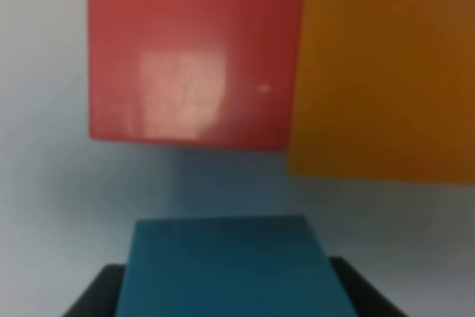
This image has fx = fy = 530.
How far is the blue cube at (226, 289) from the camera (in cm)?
9.7
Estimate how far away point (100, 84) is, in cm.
10.5
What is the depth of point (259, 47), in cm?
9.9
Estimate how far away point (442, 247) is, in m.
0.148
